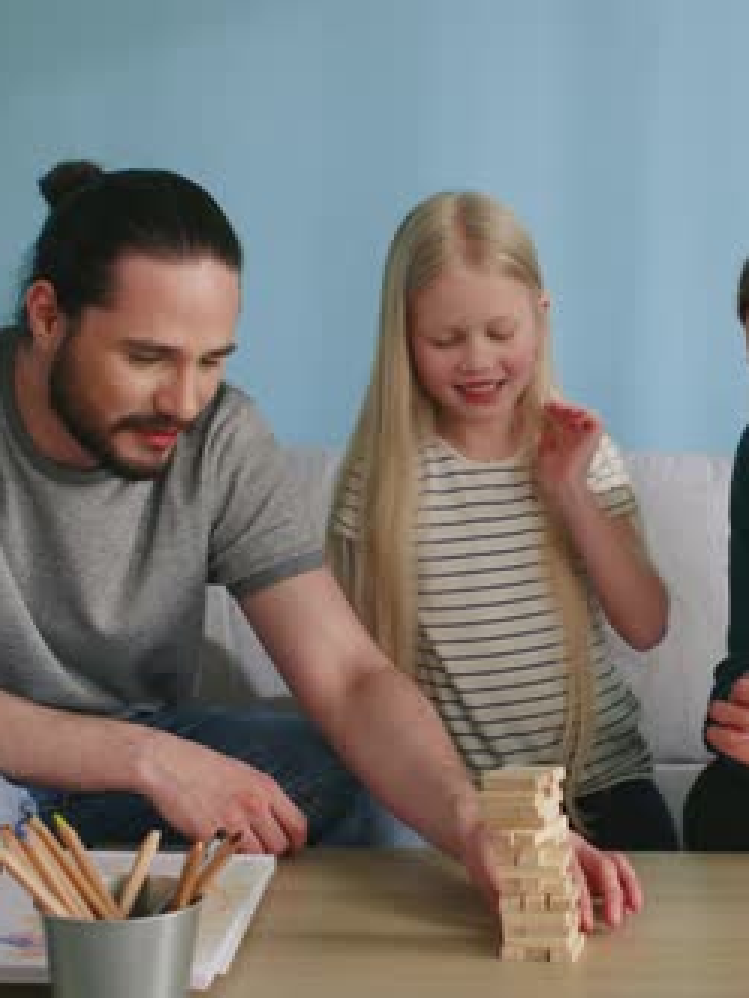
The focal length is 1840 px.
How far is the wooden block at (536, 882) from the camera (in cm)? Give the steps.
Edge pixels: (498, 881), (574, 881)
True size ≈ 5.2 cm
Size in the image = 574 - 498 = 76 px
Distance from the camera = focal length × true size / size in the image = 1840 × 5.2 / 76 = 125.9 cm
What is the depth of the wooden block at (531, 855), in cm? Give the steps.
Edge pixels: (496, 859), (575, 859)
True size ≈ 5.3 cm
Size in the image = 575 - 496 = 79 px
Distance from the camera = focal length × true size / size in the image = 1840 × 5.3 / 79 = 123.4 cm
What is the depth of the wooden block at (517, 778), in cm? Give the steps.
Edge pixels: (480, 777), (565, 777)
True size ≈ 5.8 cm
Size in the image = 565 - 480 = 85 px
Distance from the camera = focal length × true size / size in the image = 1840 × 5.8 / 85 = 125.6 cm
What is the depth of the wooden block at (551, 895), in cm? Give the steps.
Edge pixels: (523, 901), (579, 894)
True size ≈ 3.9 cm
Size in the image = √((579 - 523)² + (901 - 894)²) = 56 px
Distance from the camera = focal length × true size / size in the image = 1840 × 3.9 / 56 = 128.1 cm
